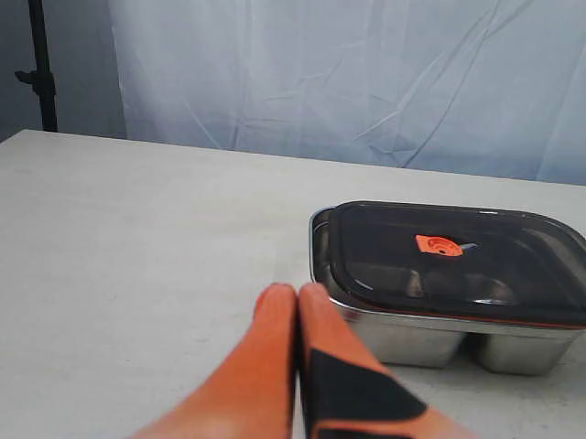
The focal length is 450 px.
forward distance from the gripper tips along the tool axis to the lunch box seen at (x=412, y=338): 7.2 inches.
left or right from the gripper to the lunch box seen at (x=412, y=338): Right.
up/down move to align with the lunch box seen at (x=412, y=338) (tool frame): Down: 5.8 inches.
